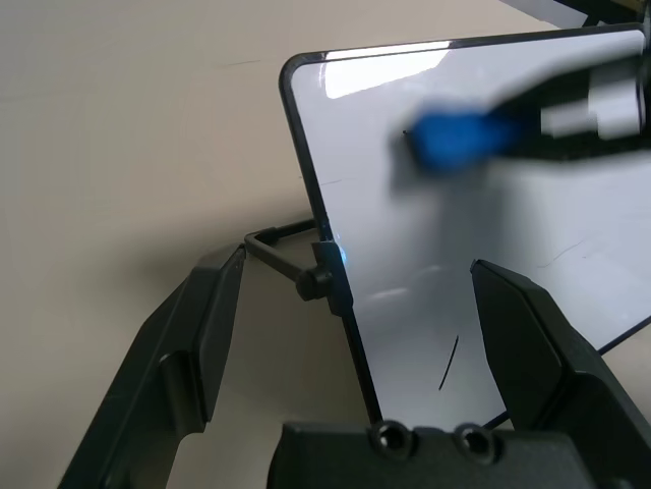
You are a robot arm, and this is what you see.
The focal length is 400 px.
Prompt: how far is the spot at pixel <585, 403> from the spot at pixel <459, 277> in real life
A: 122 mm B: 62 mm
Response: A

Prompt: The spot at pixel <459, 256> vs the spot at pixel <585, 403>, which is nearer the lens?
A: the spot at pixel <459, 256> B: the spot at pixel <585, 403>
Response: B

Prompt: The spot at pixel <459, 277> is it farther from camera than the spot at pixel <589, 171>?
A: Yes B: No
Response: B

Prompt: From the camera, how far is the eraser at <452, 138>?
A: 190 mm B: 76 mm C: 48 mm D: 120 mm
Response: A

